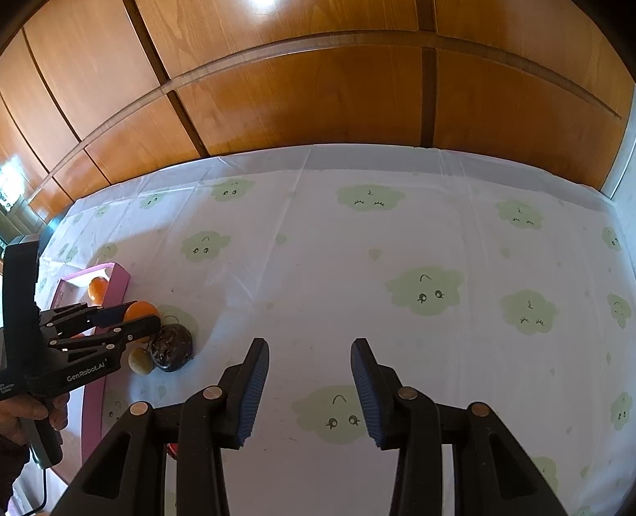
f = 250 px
How far away from the viewer does the surface at (405,410) sit in metres? Just the number.
0.067
Depth reading at the surface at (100,295) in metres? Just the number.
0.225
The surface at (258,252): less than 0.44m from camera?
yep
Straight-line distance, the surface at (100,295) to the surface at (407,334) in metres? Just the number.
0.342
Compute the depth of the surface at (182,97) in camera coordinates. Give it in metres. Just the number.
0.310
